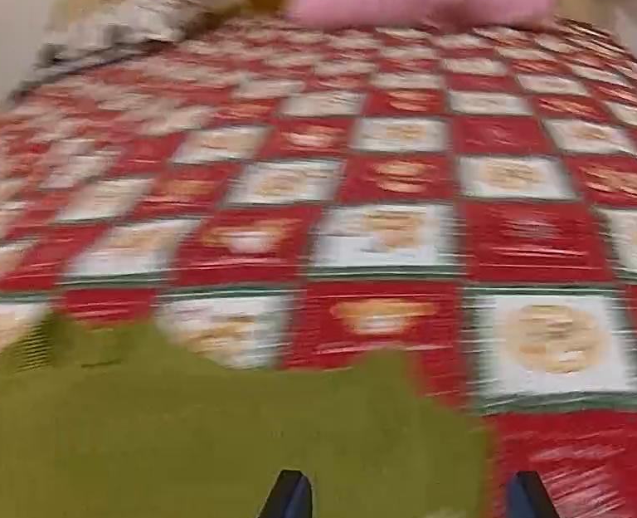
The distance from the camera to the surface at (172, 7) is 1180 mm.
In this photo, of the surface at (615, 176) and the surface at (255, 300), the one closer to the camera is the surface at (255, 300).
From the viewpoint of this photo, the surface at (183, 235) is 356 mm away.
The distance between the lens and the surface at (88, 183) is 493 mm.
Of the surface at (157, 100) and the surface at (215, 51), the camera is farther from the surface at (215, 51).
